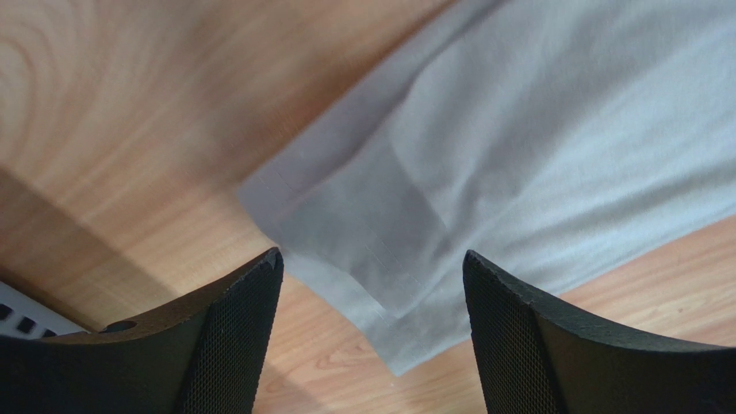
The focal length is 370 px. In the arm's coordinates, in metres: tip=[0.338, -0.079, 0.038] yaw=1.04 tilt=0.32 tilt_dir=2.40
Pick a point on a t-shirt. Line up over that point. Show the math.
T-shirt: at (518, 146)
Where the gripper would land: (368, 230)
Offset right in the picture: about 0.060 m
Offset up in the picture: about 0.038 m
Picture right, in the arm's axes = (cos(yaw), sin(yaw)) = (cos(1.04), sin(1.04)) = (0.506, 0.862)
Picture up, in the arm's axes = (-sin(yaw), cos(yaw)) = (-0.862, 0.506)
Move = offset right * picture right + offset up * picture up = 0.060 * (0.506, 0.862) + 0.038 * (-0.862, 0.506) = (-0.002, 0.071) m
Target = tip + move = (0.338, -0.079) + (-0.002, 0.071) = (0.336, -0.008) m
Distance to move = sqrt((-0.002)^2 + 0.071^2) = 0.071 m
Already lined up (within 0.02 m)? 0.071 >= 0.02, so no
